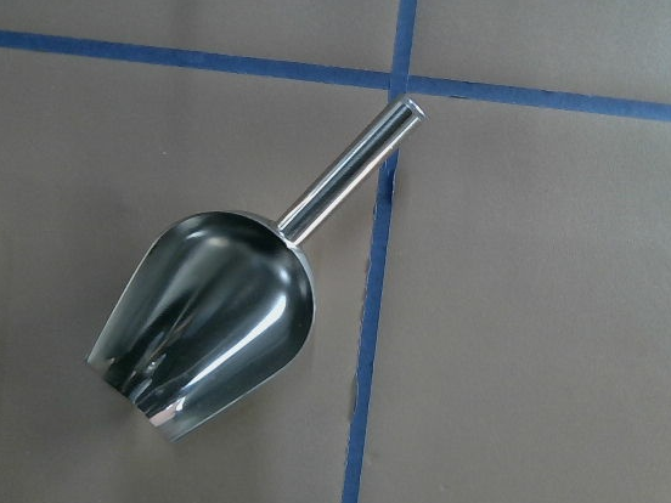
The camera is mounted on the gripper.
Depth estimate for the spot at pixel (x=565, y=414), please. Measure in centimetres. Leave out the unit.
34.7
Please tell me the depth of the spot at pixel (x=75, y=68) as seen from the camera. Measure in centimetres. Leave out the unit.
33.4
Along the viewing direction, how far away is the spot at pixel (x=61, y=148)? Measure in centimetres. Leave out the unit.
33.8
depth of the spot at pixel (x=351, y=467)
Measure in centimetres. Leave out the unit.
35.1
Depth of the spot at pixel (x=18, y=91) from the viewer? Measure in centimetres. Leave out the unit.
33.5
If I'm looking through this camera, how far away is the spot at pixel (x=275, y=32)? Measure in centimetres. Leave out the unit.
33.1
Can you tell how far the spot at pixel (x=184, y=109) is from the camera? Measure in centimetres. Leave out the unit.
33.5
